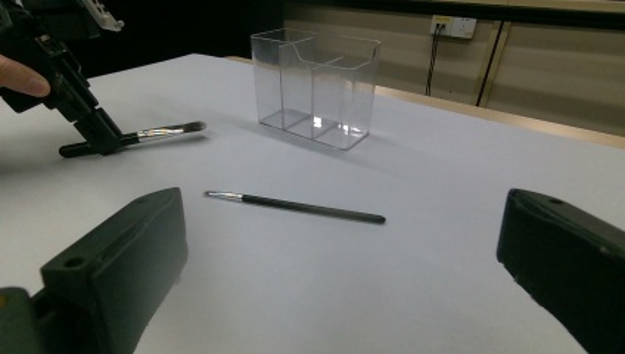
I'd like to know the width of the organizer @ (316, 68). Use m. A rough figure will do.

0.13 meters

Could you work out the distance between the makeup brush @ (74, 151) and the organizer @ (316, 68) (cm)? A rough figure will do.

25 centimeters

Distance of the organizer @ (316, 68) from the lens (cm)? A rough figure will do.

30 centimeters

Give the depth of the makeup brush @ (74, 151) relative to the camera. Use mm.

319 millimeters

